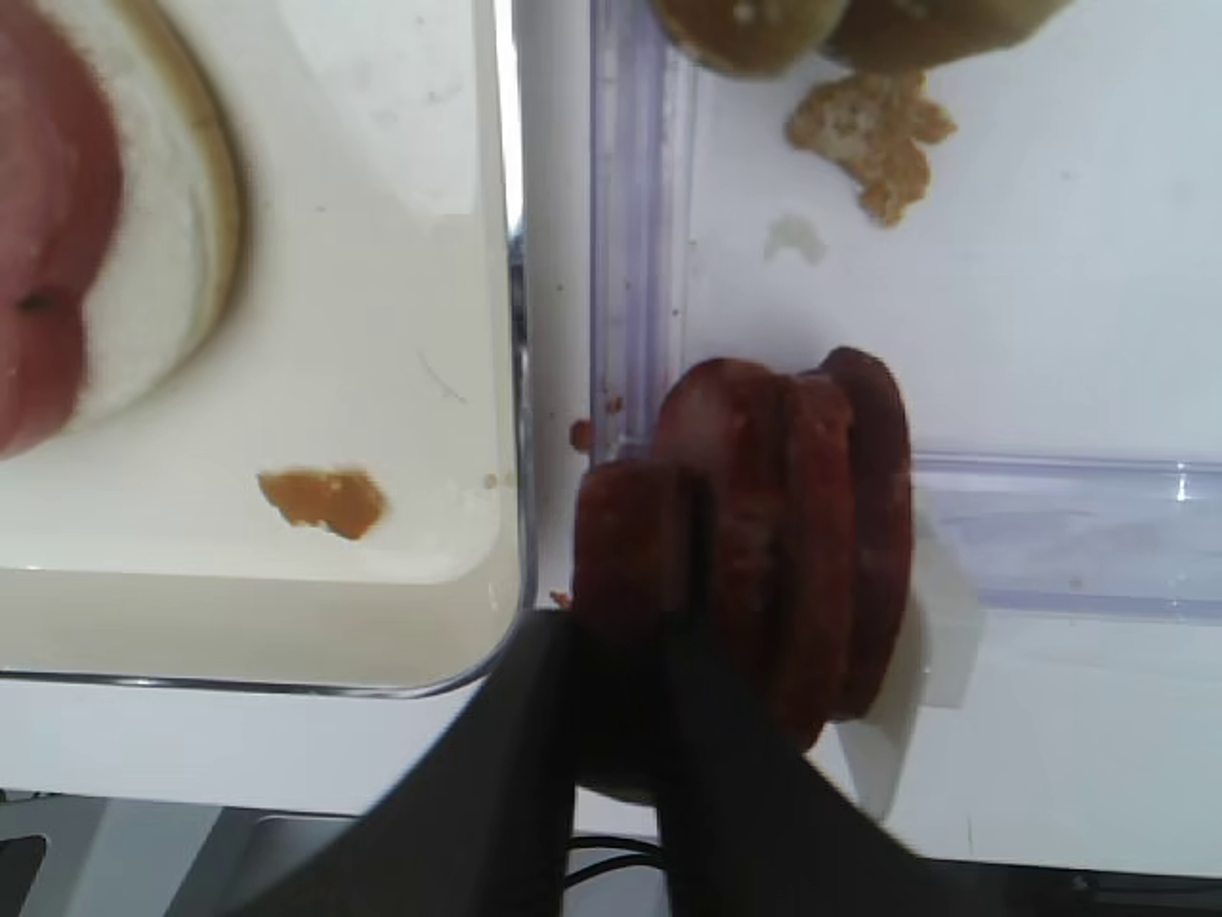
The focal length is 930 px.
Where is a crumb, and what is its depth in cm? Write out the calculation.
Position in the image: (863, 123)
Edge pixels: (830, 84), (928, 172)
Size in the image = √((928 - 830)² + (172 - 84)²) = 132 px
Actual size ≈ 2.3 cm
Distance = focal length × actual size / size in the image = 930 × 2.3 / 132 = 16.2 cm
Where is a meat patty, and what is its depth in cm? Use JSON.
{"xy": [62, 167], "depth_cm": 14.5}
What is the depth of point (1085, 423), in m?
0.18
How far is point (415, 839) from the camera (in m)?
0.07
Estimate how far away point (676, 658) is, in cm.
10.2
